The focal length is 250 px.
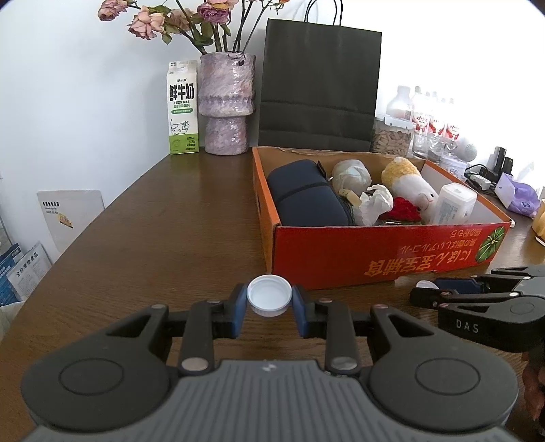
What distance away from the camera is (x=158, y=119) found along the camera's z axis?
629 millimetres

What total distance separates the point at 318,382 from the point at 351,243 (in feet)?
0.518

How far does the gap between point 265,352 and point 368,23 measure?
72.7 centimetres

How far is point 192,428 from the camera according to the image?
36mm

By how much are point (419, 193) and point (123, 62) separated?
79.7 cm

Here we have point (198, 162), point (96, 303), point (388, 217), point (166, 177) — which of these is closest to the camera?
point (96, 303)

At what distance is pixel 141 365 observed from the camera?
0.053 metres

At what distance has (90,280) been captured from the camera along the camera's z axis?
0.217m

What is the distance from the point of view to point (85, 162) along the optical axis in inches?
27.44

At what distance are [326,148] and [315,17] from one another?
0.357 meters

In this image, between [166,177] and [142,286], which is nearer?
[142,286]

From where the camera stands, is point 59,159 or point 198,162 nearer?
point 198,162

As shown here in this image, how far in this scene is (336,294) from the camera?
22.5 centimetres

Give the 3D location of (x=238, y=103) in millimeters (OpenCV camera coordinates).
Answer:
(-68, -268, 501)

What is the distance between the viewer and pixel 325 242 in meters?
0.194

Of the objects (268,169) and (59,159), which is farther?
(59,159)

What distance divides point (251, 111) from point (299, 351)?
19.77 inches

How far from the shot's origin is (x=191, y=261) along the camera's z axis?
10.15 inches

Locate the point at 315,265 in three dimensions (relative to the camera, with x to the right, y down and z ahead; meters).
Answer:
(0.038, 0.032, 0.208)

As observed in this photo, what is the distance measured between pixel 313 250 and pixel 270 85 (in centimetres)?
43.1

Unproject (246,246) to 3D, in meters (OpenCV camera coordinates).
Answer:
(-0.026, 0.022, 0.284)

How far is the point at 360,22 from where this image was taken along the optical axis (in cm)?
46.0

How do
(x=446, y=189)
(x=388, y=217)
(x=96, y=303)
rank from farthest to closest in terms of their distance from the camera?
(x=388, y=217)
(x=446, y=189)
(x=96, y=303)
